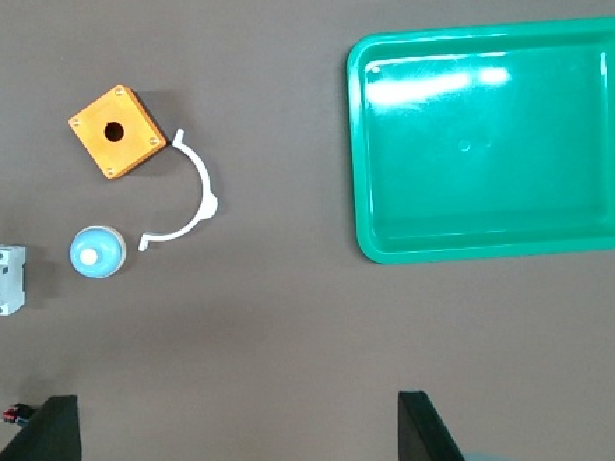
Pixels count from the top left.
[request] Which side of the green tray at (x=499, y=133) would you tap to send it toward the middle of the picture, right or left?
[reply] right
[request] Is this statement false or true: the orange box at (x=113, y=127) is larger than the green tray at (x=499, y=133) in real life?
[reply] false
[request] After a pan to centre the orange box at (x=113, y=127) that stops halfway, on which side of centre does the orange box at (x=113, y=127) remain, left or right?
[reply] left
